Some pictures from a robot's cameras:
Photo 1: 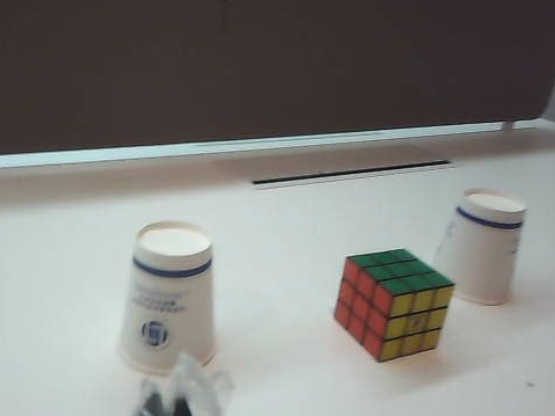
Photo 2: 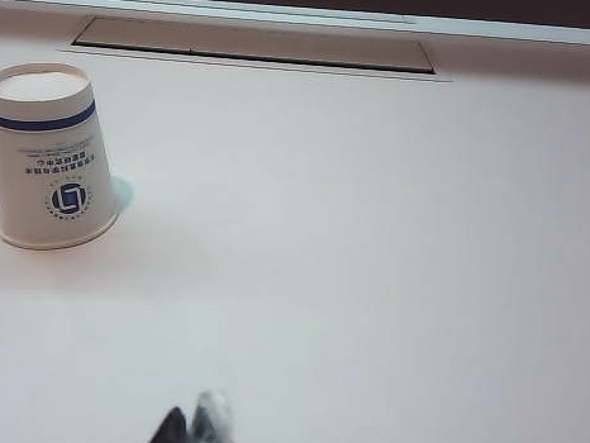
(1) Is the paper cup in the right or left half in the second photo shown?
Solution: Left.
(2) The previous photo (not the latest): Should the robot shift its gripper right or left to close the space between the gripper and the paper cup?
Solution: Right.
